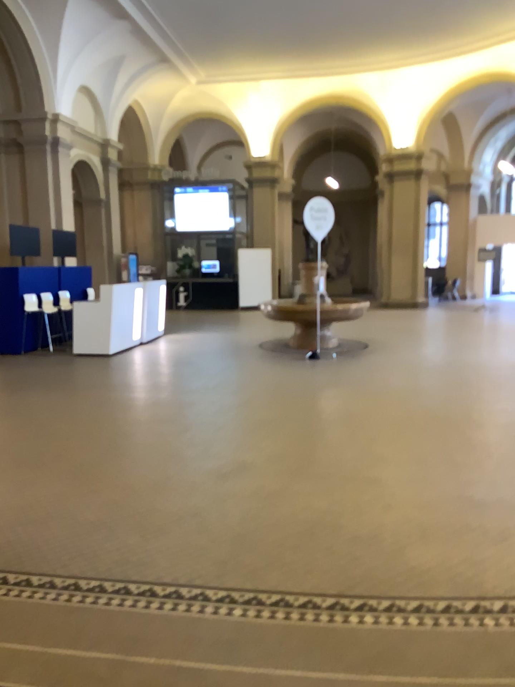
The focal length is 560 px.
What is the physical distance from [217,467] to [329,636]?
2.00 m

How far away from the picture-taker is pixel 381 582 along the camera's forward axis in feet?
8.77

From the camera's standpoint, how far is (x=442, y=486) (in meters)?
3.82

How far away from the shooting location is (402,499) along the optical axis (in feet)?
11.8

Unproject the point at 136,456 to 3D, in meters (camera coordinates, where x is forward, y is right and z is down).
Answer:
(4.39, -0.94, 0.94)

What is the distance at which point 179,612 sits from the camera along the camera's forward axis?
245 centimetres

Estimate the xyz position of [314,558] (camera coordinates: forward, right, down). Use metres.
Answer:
(2.89, 0.30, 1.14)

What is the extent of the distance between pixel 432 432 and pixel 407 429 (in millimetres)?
206

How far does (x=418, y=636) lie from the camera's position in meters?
2.28

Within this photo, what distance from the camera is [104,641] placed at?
7.41 ft

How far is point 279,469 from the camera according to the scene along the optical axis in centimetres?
412

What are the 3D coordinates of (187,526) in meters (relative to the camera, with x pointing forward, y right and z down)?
(3.24, -0.40, 1.10)

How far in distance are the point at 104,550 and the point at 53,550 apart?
0.27 m

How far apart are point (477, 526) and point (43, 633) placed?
2.34 metres

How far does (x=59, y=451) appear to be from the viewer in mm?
4512

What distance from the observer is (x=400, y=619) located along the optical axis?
2393 millimetres
